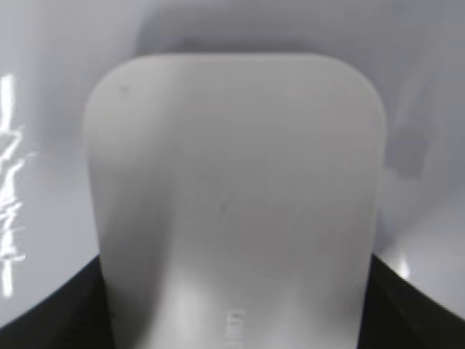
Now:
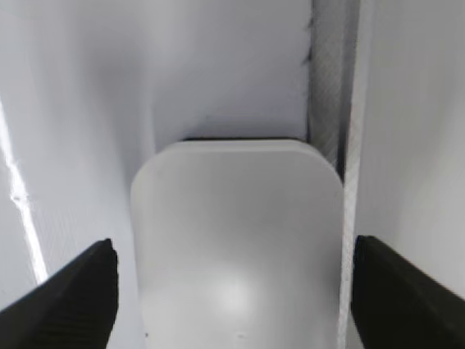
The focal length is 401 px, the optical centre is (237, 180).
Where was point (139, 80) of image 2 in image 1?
out of view
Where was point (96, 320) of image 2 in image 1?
on the gripper
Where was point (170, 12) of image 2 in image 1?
out of view
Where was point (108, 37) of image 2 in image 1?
out of view
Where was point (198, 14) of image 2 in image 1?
out of view
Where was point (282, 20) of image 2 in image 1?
out of view
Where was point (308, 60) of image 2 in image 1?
out of view
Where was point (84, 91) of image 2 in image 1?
out of view
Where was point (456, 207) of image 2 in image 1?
out of view
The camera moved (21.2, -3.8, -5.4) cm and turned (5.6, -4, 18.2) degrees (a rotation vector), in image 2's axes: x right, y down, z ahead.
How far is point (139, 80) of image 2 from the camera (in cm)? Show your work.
Same point in image 1: out of view, so can't triangulate
Depth by eye ≈ 13.8 cm
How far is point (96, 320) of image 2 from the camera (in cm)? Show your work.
Same point in image 1: it moves with the camera, so can't triangulate
Depth by eye ≈ 10.4 cm
